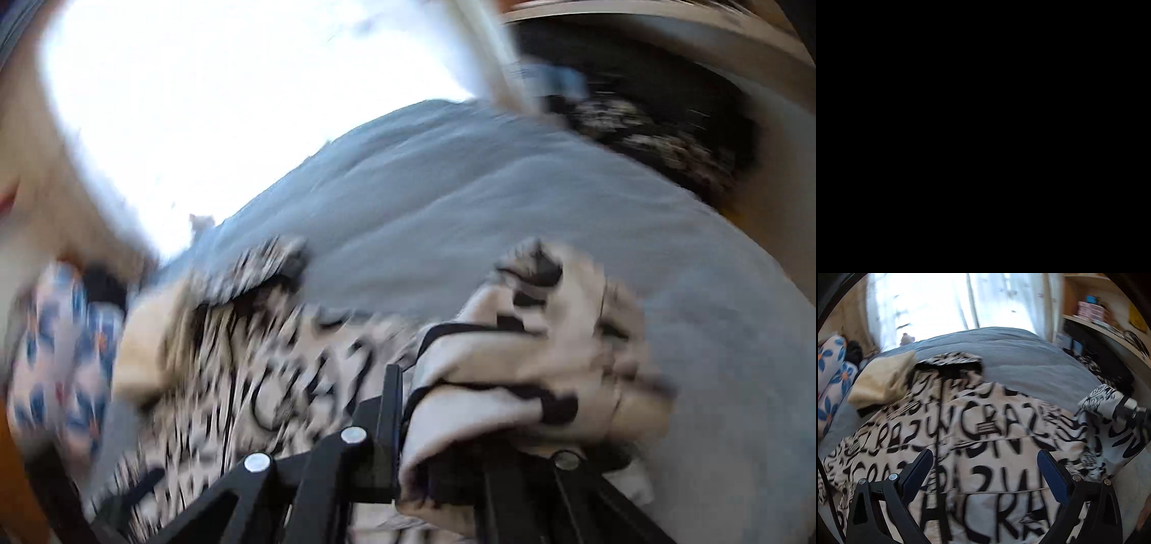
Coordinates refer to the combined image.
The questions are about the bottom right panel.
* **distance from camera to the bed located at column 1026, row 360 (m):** 0.506
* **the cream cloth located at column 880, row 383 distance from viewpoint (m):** 0.338
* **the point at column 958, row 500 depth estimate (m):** 0.169
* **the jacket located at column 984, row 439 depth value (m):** 0.251
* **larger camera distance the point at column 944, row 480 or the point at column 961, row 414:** point at column 961, row 414
